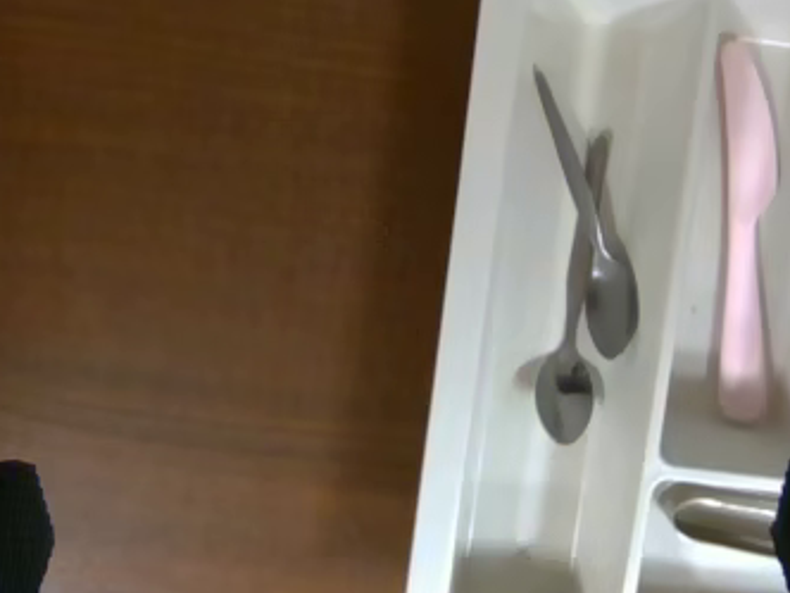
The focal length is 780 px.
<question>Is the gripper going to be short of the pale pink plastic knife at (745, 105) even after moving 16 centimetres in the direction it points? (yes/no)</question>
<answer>Yes.</answer>
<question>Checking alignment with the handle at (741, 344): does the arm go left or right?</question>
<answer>Right.</answer>
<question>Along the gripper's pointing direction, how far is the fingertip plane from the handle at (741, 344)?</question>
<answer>22.7 centimetres.</answer>
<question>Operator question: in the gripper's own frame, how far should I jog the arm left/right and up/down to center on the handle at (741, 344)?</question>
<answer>Right: 15.0 centimetres; down: 13.4 centimetres.</answer>
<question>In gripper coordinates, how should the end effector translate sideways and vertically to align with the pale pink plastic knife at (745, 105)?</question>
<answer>Right: 14.9 centimetres; down: 3.3 centimetres.</answer>
